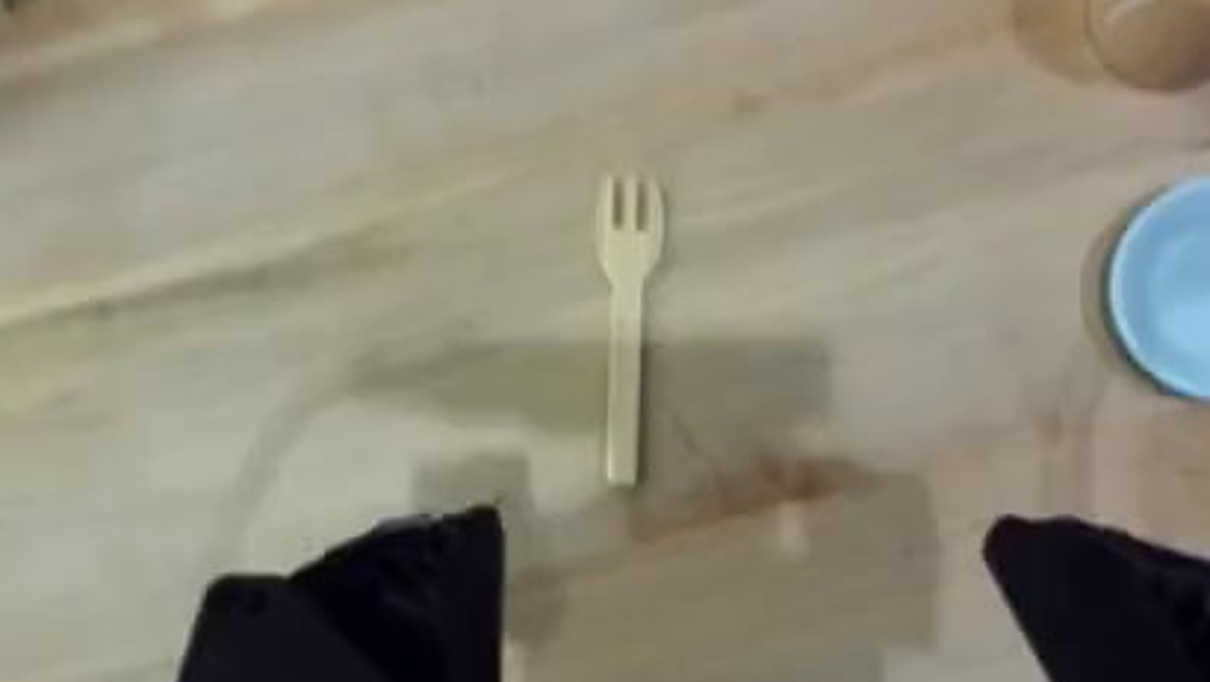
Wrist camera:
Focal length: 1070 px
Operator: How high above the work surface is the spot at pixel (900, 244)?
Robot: Its height is 0.000 m.
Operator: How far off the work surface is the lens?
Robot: It's 0.402 m up.
